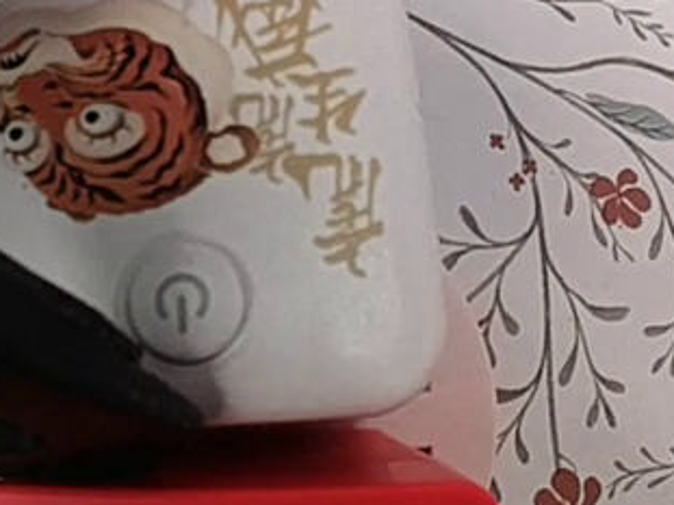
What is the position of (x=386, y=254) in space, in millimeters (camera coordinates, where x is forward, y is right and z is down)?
(79, 5, 0)

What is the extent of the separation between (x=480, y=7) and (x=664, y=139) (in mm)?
57

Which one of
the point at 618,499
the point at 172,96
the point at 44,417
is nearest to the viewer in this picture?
the point at 44,417

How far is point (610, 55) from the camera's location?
17.8 centimetres

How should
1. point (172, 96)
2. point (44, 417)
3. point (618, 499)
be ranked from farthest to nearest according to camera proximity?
point (618, 499) → point (172, 96) → point (44, 417)

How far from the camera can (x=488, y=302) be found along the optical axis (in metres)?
0.167

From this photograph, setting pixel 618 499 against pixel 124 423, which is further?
pixel 618 499

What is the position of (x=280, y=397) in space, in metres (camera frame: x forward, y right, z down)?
(0.077, -0.006, 0.015)

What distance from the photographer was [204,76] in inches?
3.22

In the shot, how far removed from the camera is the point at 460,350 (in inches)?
6.51

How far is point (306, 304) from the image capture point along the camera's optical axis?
0.078 meters

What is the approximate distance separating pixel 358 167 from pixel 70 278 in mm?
34

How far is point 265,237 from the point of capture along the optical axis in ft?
0.258

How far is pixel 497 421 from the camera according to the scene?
0.536 ft

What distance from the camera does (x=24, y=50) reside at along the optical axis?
82mm

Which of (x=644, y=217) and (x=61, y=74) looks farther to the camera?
(x=644, y=217)

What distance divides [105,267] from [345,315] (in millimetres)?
26

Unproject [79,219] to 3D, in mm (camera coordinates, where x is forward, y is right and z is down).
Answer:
(78, -28, -4)

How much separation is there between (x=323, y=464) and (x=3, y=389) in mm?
41

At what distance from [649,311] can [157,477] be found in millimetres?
133

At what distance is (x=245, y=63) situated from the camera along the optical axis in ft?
0.270

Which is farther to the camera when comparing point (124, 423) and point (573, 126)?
point (573, 126)

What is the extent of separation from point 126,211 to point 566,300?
0.119 m
